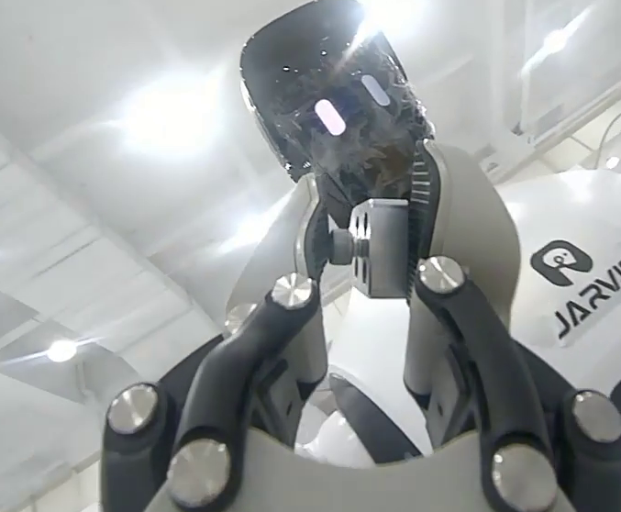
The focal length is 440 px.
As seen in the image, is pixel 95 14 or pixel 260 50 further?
pixel 95 14

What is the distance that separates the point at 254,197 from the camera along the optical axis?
5.134m

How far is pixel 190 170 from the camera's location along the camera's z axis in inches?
185.52

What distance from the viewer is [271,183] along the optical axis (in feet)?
16.394

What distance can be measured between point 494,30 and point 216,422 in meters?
5.598

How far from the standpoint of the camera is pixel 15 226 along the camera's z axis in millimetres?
4567

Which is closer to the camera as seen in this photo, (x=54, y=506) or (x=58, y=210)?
(x=58, y=210)

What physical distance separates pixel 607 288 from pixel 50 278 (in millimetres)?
5638

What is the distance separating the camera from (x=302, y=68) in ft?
1.257

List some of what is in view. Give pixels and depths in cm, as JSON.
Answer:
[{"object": "bolt", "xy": [375, 261], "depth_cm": 11.8}]

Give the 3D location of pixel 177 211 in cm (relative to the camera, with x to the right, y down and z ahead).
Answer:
(-142.9, -51.3, 507.3)

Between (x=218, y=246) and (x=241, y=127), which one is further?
(x=218, y=246)

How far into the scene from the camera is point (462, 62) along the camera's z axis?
4820 mm

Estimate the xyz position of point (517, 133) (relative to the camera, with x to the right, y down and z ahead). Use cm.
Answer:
(306.3, -174.5, 588.4)

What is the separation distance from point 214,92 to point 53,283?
2772 mm

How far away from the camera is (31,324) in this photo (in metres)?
5.236

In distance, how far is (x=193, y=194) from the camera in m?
4.948

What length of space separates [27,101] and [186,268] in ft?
8.427
